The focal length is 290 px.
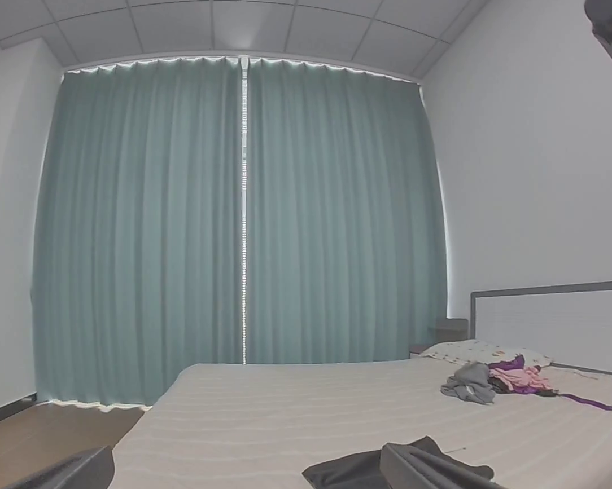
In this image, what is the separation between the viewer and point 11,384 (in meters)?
1.172

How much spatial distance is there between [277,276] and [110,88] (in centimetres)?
214.8

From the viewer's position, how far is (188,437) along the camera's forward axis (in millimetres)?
553

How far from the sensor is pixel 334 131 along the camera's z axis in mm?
2439

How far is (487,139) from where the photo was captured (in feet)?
6.661

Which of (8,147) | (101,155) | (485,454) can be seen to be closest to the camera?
(485,454)

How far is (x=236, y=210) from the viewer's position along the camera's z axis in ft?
6.866

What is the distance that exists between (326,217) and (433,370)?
1289mm

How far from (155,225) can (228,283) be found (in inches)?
26.77

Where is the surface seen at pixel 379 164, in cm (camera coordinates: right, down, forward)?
(61.3, -66.3, 247.3)

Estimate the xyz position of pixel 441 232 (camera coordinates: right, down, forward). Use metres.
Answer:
(1.158, -0.130, 2.502)

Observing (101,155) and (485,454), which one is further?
(101,155)

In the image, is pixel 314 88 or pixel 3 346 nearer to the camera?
pixel 3 346

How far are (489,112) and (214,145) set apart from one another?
2.033m

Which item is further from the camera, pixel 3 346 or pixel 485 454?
pixel 3 346

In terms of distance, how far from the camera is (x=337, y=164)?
93.45 inches

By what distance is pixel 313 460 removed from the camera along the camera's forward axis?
50.4 cm

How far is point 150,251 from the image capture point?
1884 mm

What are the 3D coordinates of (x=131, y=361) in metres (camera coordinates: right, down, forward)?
(-1.208, 0.784, 1.688)

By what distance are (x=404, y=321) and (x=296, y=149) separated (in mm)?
1579

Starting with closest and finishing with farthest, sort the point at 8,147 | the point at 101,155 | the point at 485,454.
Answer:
the point at 485,454, the point at 8,147, the point at 101,155

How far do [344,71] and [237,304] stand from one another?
7.503 feet

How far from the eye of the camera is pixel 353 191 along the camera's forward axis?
2.355 meters
